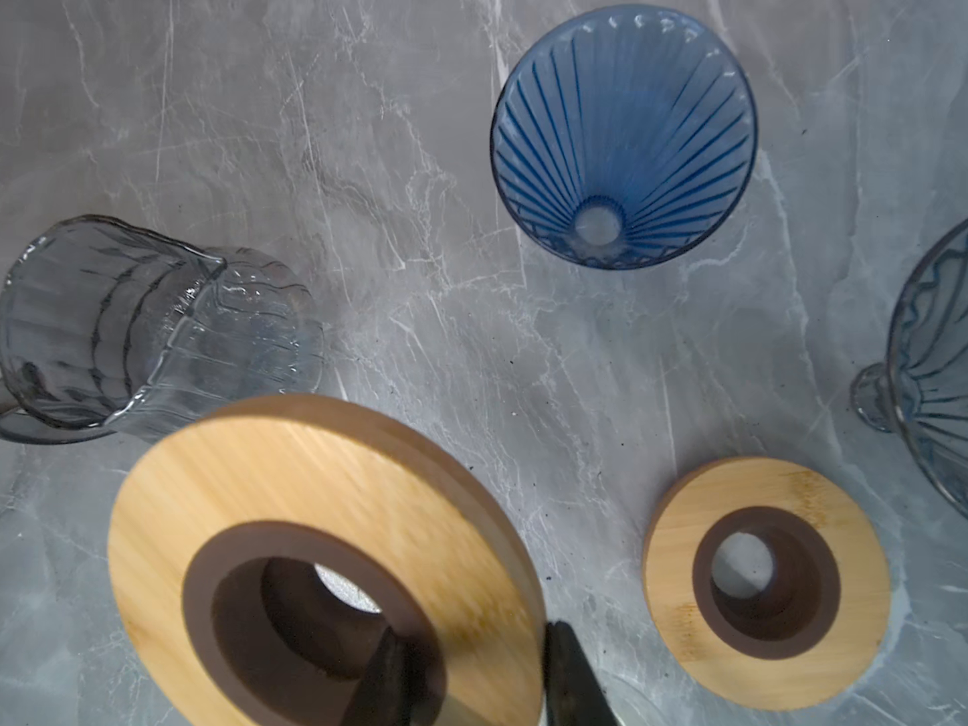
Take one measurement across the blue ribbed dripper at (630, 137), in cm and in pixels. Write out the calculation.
Physical span ~ 9.6 cm
Edges: (490, 137), (757, 137)
Span in the image = 757 - 490 = 267 px
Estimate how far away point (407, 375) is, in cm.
24.9
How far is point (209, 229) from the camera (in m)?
0.272
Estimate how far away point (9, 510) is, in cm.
27.4
